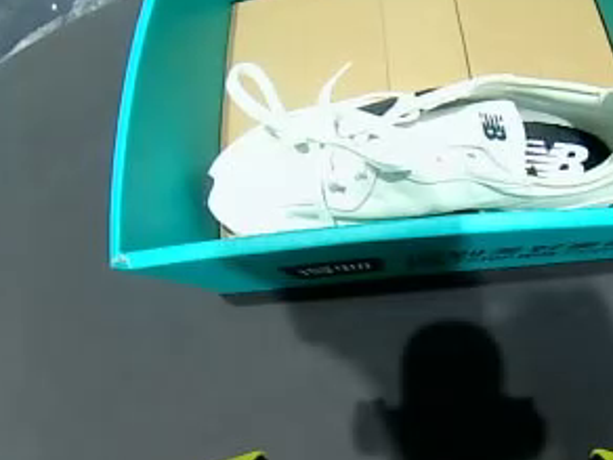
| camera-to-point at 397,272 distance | 285 mm |
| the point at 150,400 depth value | 343 mm |
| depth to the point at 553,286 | 289 mm |
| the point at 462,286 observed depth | 305 mm |
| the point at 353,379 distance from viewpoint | 308 mm |
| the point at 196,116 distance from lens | 326 mm |
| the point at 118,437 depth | 343 mm |
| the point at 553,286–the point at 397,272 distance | 121 mm |
